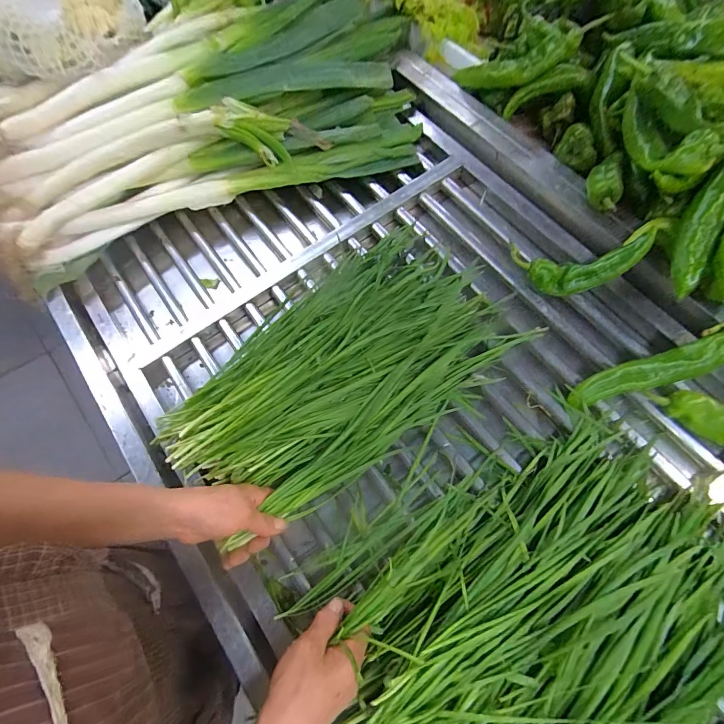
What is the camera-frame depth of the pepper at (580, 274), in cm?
50.1
